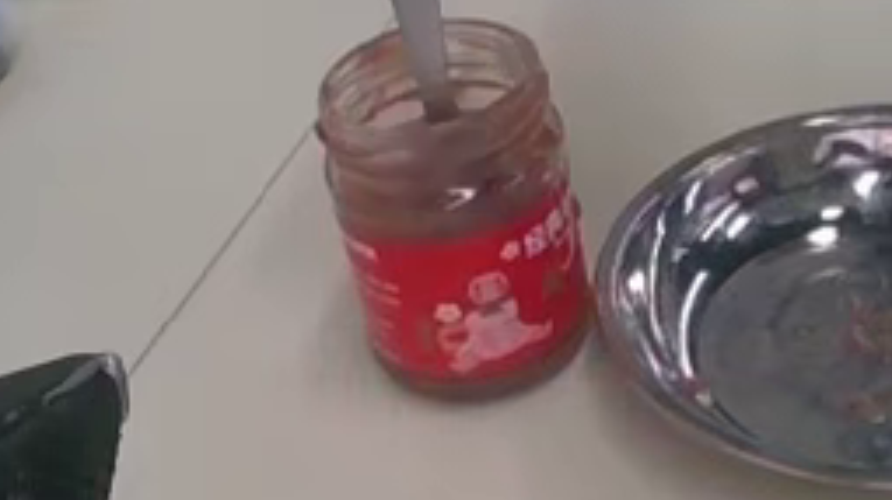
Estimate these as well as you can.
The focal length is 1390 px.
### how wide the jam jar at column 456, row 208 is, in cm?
5.6

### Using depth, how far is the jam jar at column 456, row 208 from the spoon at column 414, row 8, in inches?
1.9

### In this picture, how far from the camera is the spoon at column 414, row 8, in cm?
32.2

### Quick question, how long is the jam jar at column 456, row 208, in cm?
8.1

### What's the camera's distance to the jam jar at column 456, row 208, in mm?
328

